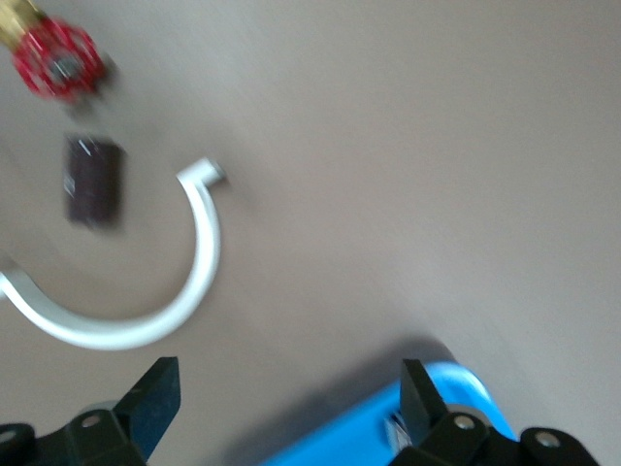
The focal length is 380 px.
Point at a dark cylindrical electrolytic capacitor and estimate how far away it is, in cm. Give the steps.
Location: (93, 159)
Edge pixels: (90, 226), (95, 139)
Apparent size = sqrt((95 - 90)^2 + (226 - 139)^2) = 87 px
Physical size ≈ 6.2 cm
Depth = focal length * physical size / apparent size = 380 * 6.2 / 87 = 27.1 cm
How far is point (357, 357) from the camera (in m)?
0.317
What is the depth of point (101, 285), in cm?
29.8
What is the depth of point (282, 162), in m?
0.288
